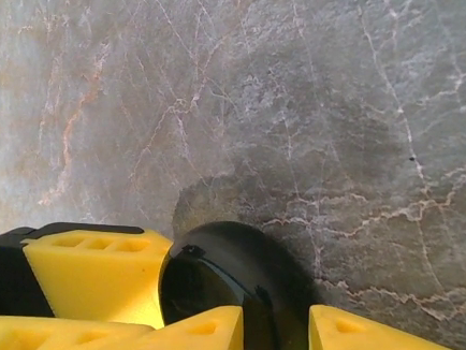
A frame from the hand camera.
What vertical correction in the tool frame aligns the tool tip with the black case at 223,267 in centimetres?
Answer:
Up: 1 cm
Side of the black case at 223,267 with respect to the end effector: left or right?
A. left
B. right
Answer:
A.
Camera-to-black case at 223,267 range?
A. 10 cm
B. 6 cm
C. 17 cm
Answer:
A.
